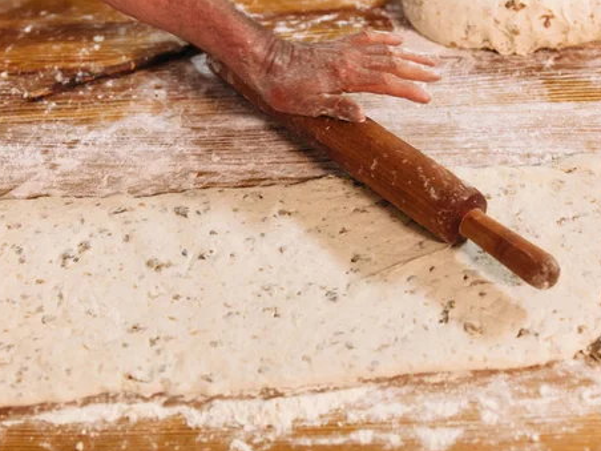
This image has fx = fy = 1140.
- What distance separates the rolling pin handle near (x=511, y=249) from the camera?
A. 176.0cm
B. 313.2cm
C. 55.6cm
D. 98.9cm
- D
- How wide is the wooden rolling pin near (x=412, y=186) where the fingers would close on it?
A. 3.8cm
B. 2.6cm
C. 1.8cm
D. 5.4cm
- D
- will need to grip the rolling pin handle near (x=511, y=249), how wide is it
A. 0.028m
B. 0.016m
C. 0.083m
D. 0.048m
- A
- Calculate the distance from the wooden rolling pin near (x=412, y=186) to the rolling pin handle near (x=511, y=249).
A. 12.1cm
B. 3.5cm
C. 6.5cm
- A
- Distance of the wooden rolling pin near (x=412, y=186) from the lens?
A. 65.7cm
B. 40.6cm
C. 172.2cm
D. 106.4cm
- D
